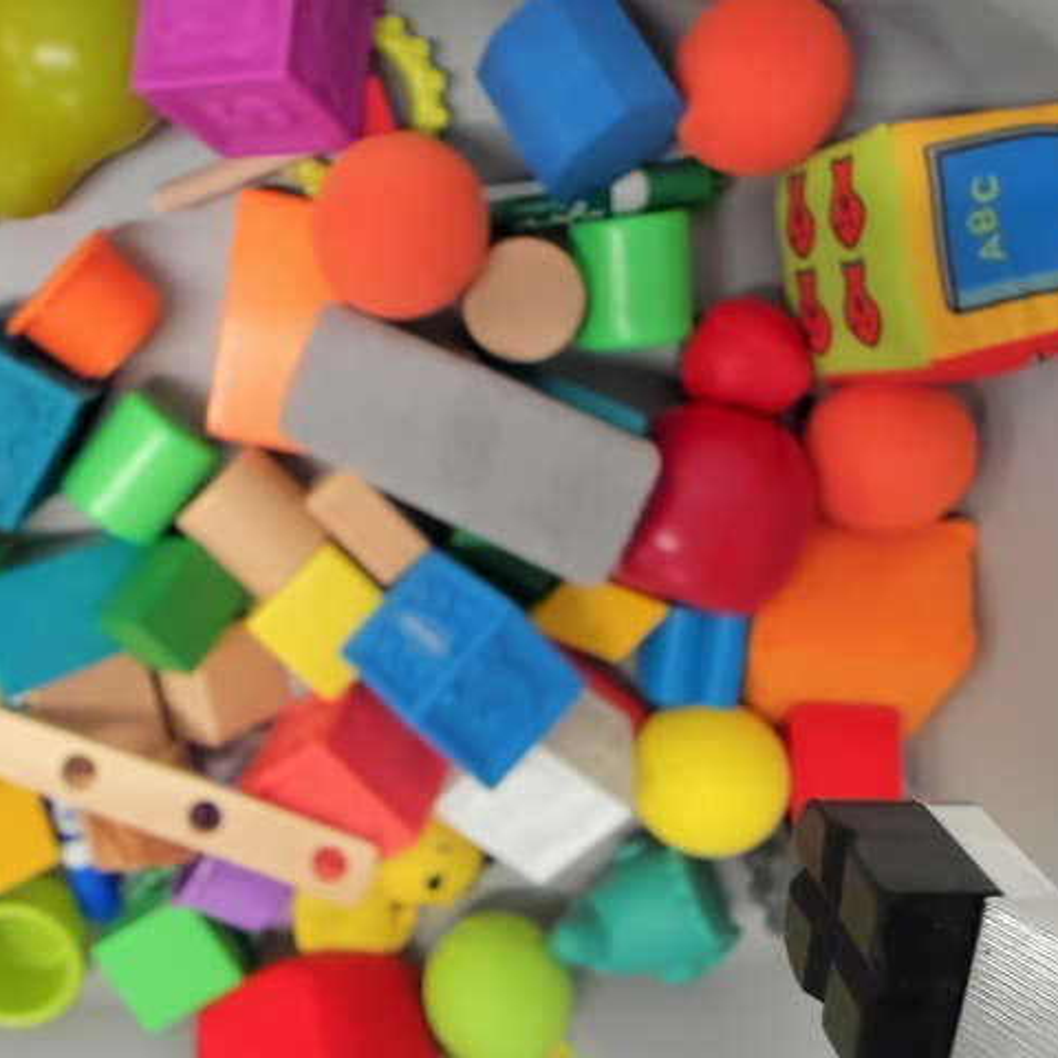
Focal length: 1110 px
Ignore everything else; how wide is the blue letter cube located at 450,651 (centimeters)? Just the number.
5.2
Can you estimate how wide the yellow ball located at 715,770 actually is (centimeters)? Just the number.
5.7
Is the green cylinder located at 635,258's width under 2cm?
No.
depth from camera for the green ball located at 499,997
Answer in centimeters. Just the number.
44.8
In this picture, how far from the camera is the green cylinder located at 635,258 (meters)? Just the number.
0.394
